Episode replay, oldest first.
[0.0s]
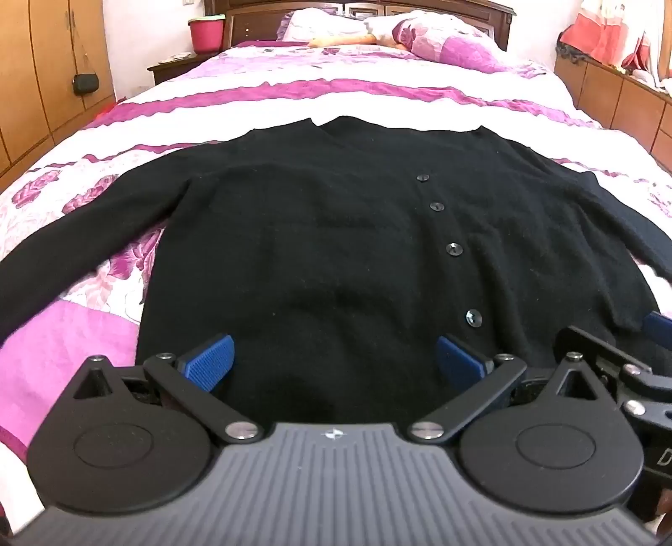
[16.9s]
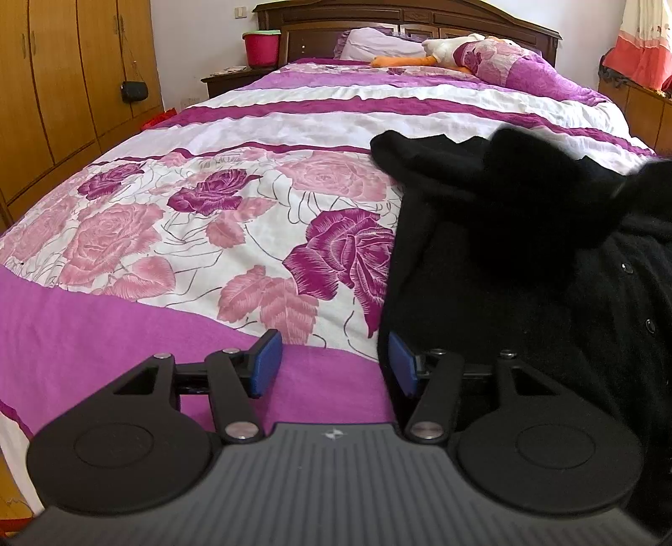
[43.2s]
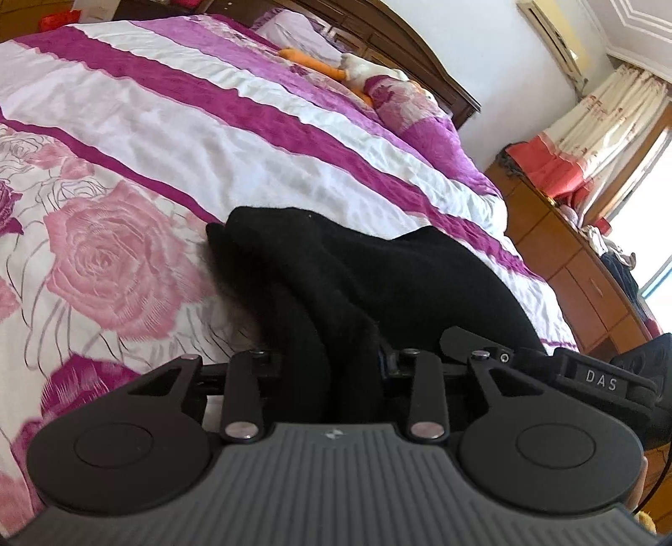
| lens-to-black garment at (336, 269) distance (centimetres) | 17.2 |
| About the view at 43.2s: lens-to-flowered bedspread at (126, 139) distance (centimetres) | 23.5 |
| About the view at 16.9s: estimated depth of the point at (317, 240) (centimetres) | 21.4 |
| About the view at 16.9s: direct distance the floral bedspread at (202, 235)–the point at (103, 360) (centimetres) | 12.2 |
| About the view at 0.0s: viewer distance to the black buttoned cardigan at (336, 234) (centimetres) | 22.4 |
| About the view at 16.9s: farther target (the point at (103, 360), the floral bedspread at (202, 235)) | floral bedspread at (202, 235) |
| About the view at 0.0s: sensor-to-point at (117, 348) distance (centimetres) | 15.9 |
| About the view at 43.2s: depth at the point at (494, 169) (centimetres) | 227.4 |
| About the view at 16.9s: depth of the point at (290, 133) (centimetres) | 42.1 |
